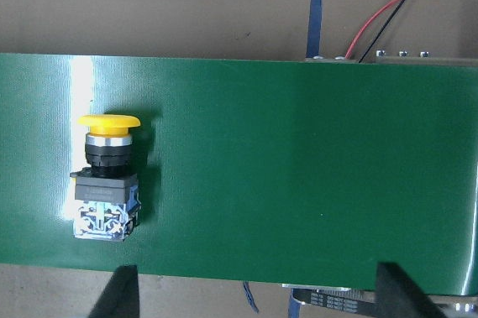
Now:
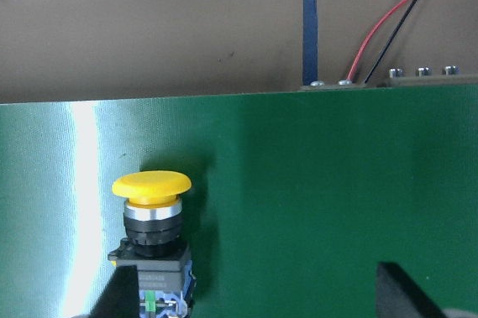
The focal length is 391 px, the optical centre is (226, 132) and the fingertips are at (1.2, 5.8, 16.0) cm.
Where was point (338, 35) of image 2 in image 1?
[338, 25]
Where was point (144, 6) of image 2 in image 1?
out of view
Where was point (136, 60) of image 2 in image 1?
[165, 32]
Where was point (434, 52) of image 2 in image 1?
[417, 44]
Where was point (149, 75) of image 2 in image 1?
[175, 46]
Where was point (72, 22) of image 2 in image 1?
out of view
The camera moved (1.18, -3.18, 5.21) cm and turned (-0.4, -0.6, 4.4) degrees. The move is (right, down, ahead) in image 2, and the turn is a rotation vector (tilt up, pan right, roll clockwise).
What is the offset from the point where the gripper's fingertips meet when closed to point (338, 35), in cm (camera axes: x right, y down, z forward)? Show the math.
In image 1: (338, 25)
Lens distortion: small
Corrected for the turn = (338, 25) rotated by (0.4, 0.6, -4.4) degrees = (334, 13)
Parallax in y = 13 - 35 = -22 px
Pixels from centre = 13 - 132 = -119 px
Depth = (focal length * move down - pixels from centre * move ahead) / parallax = (391 * (-3.18) - (-119) * 5.21) / (-22) = (-1243.38 - (-619.99)) / (-22) = -623.39 / (-22) = 28.3 cm
Right of the camera = (x - centre x) * depth / focal length = (338 - 226) * 28.3 / 391 = 8.1 cm
Down from the camera = (y - centre y) * depth / focal length = (35 - 132) * 28.3 / 391 = -7.0 cm
From the fingertips = (right, down, depth) - fingertips = (8.1, -7.0, 28.3) - (1.2, 5.8, 16.0) = (6.9, -12.8, 12.3) cm
Would the fingertips close on that exact spot? no
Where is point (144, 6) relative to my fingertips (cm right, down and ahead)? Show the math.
In image 1: out of view, so can't triangulate
Estimated depth: about 28.3 cm
Right of the camera = (x - centre x) * depth / focal length = (144 - 226) * 28.3 / 391 = -5.9 cm
Down from the camera = (y - centre y) * depth / focal length = (6 - 132) * 28.3 / 391 = -9.1 cm
From the fingertips = (right, down, depth) - fingertips = (-5.9, -9.1, 28.3) - (1.2, 5.8, 16.0) = (-7.1, -14.9, 12.3) cm
Would the fingertips close on that exact spot? no
